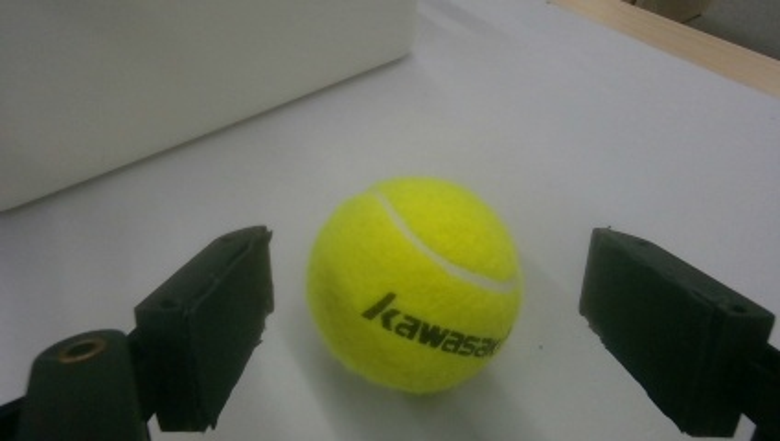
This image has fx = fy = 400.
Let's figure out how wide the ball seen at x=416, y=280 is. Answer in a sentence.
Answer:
Side to side, the width of the ball seen at x=416, y=280 is about 0.06 metres.
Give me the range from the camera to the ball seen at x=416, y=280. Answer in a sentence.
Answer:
Measured from the camera, the ball seen at x=416, y=280 is 0.10 metres away.
